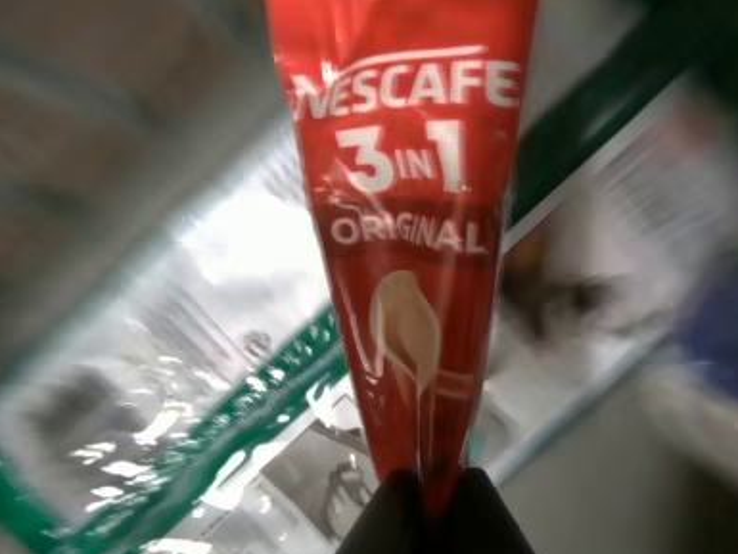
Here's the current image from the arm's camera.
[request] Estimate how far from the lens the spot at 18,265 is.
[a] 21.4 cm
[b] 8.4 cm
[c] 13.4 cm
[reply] [a] 21.4 cm
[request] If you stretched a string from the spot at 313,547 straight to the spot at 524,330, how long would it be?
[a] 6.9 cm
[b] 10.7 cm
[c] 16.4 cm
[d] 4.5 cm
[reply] [b] 10.7 cm
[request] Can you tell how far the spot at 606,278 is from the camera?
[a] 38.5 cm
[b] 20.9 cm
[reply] [b] 20.9 cm
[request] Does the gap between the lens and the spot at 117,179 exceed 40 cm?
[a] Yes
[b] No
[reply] [b] No
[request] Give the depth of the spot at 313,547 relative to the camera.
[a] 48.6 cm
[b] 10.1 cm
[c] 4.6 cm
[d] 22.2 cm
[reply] [d] 22.2 cm
